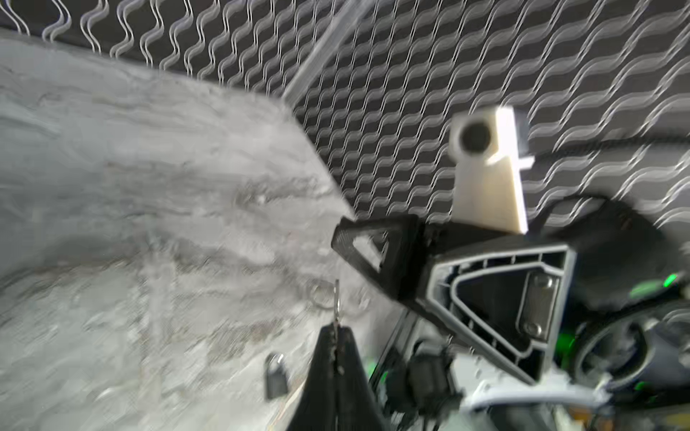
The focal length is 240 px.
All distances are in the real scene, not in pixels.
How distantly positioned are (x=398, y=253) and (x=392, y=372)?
406 mm

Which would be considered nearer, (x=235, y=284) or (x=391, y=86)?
(x=235, y=284)

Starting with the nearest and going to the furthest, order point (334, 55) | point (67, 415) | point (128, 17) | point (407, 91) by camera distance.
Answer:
point (67, 415)
point (128, 17)
point (407, 91)
point (334, 55)

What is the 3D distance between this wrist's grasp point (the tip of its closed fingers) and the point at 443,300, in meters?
0.045

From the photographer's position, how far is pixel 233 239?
0.416m

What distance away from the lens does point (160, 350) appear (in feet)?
0.916

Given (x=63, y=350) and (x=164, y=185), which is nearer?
(x=63, y=350)

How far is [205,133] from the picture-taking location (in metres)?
0.494

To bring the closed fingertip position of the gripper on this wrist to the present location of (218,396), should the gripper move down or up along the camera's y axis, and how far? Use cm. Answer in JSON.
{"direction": "down", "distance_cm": 17.2}

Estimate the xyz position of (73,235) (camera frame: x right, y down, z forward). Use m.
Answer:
(-0.305, 0.037, 0.277)

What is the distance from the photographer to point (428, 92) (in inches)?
23.99

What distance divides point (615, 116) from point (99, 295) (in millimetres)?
829

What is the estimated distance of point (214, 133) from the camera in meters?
0.512

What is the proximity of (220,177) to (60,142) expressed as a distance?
0.203 metres

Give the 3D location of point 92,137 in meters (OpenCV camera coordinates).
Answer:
(-0.350, -0.085, 0.342)

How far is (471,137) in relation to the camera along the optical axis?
164mm

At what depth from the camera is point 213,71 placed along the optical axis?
609 mm

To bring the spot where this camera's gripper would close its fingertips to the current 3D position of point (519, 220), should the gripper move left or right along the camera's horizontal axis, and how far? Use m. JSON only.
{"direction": "right", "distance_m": 0.110}

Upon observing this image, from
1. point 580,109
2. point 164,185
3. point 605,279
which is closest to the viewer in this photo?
point 605,279

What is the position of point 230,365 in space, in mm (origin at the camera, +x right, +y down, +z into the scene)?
(-143, 203, 320)

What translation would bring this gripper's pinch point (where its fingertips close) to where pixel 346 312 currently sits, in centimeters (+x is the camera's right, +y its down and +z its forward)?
(1.7, 16.9, 41.9)

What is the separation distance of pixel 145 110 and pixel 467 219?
0.525m

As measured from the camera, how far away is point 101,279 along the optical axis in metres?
0.274

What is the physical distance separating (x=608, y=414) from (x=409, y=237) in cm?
40.6

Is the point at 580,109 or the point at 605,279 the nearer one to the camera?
the point at 605,279

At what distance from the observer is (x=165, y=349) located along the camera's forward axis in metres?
0.283

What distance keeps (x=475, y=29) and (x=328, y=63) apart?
0.411 m
